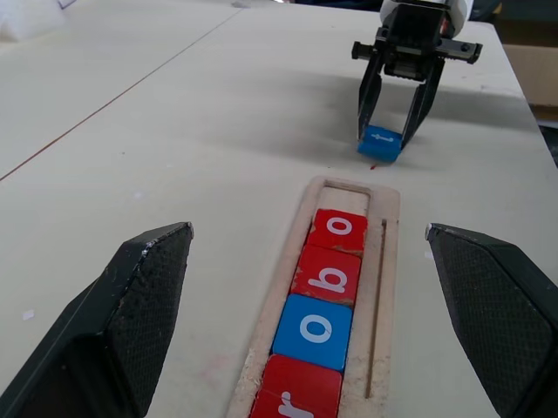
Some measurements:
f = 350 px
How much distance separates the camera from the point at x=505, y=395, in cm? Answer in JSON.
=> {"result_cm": 6.9}
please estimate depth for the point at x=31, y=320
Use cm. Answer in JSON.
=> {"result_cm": 16.3}
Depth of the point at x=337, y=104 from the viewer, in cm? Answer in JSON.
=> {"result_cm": 33.0}
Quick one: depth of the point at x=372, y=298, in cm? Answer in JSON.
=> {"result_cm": 17.2}
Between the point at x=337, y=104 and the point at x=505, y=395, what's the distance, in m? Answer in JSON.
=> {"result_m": 0.296}
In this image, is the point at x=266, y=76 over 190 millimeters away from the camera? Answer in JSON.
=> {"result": true}
